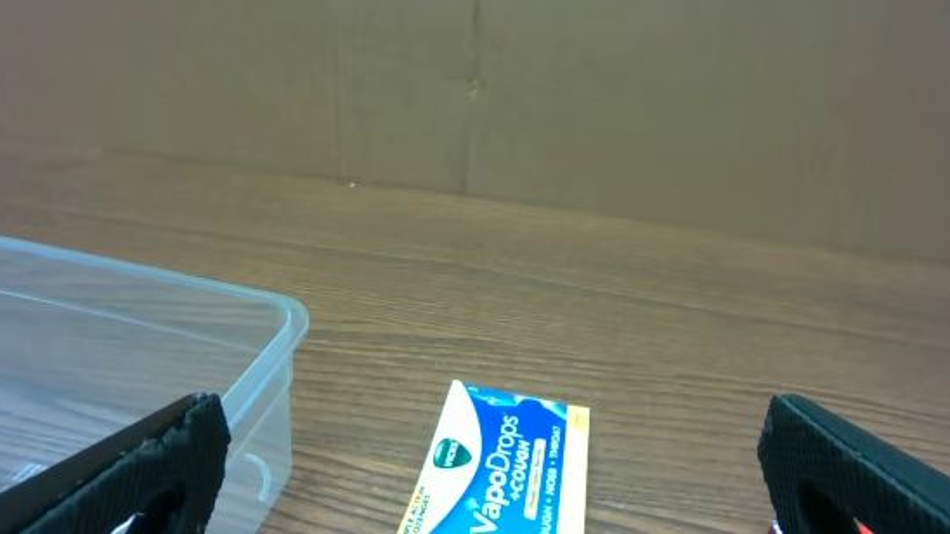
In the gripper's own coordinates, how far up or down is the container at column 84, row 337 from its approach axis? You'd move 11.9 centimetres down.
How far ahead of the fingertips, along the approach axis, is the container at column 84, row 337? About 18.4 centimetres, forward only.
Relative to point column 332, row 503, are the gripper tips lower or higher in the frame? In the frame, the gripper tips appear higher than point column 332, row 503.
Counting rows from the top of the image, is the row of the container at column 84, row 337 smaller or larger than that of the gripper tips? The row number is smaller for the container at column 84, row 337.
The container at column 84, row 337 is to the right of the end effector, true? no
